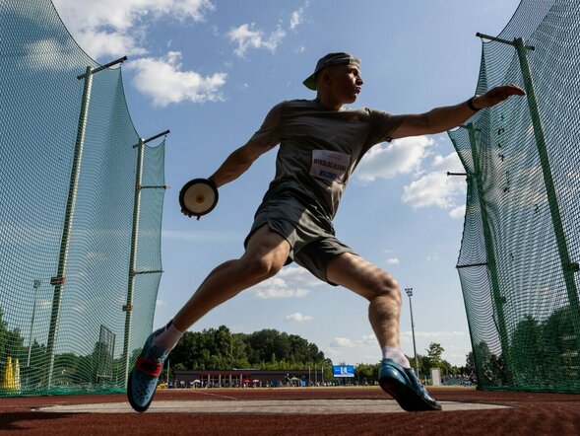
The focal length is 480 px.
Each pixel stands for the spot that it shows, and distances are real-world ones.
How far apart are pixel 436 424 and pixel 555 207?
206 inches

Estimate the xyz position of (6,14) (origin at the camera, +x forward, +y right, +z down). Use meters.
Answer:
(5.78, -3.48, -2.49)

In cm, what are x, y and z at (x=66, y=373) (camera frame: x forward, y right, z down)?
(777, -367, 255)

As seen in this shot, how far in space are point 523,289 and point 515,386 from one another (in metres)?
2.08

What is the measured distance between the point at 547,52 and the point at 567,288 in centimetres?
301

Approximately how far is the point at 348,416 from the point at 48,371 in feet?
21.2

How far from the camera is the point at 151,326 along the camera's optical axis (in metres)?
12.6

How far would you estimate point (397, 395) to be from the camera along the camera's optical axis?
6.79ft

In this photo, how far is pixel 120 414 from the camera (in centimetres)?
244

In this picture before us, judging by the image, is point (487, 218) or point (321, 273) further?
point (487, 218)

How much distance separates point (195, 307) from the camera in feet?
7.82

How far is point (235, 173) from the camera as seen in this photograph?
3.03 metres

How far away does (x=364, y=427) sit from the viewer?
65.3 inches

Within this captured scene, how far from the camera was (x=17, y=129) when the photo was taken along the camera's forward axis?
607 cm

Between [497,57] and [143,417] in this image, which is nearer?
[143,417]

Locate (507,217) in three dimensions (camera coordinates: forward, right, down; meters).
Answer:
(7.91, 3.55, -0.01)

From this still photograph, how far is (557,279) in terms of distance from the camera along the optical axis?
622 cm

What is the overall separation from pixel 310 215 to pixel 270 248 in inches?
15.0

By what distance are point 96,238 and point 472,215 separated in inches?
290

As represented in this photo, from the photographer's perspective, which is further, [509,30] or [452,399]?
[509,30]

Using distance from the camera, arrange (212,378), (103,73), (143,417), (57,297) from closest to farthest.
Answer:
(143,417) → (57,297) → (103,73) → (212,378)

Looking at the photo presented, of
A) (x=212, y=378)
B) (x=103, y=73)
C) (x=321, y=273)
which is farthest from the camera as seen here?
(x=212, y=378)

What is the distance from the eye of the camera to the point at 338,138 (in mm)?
2809
